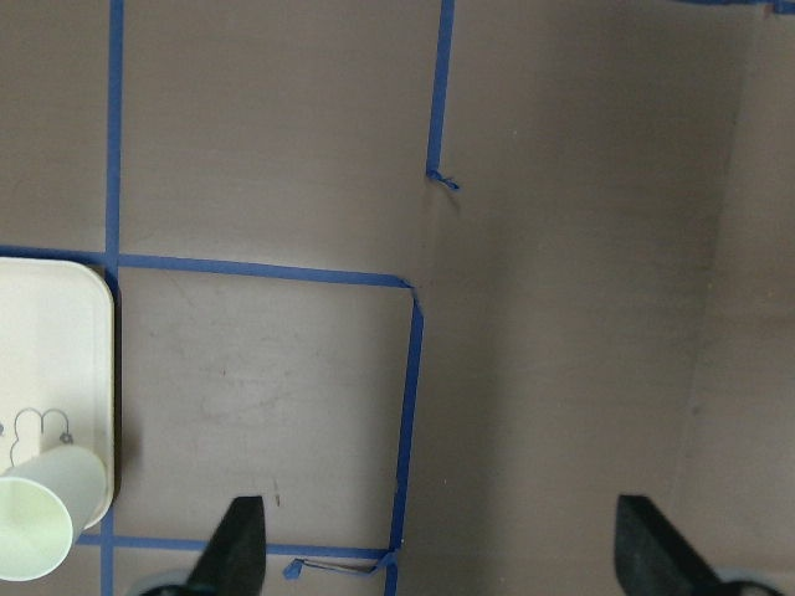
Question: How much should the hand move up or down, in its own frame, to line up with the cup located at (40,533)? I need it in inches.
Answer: Move the gripper 5.9 in down.

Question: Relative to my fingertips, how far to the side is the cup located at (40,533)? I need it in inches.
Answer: It's 11.3 in to the left.

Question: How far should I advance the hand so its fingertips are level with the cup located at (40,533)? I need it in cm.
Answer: 25.6 cm along the approach axis.

